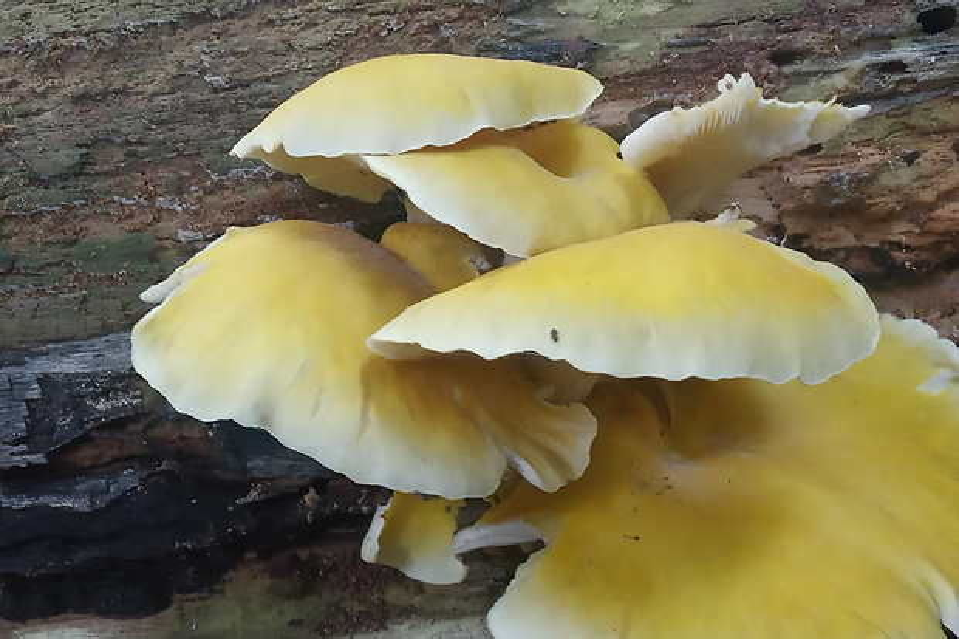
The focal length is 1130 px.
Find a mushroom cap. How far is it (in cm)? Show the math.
Pixel: (656, 310)
Opposite edges: (368, 342), (874, 310)
Size in pixels = sqrt((874 - 368)^2 + (342 - 310)^2) = 507 px
Actual size: about 8.0 cm
Depth = focal length * actual size / size in pixels = 1130 * 8.0 / 507 = 17.8 cm
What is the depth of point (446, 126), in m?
0.20
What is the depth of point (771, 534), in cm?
20.8
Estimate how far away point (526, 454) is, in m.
0.21
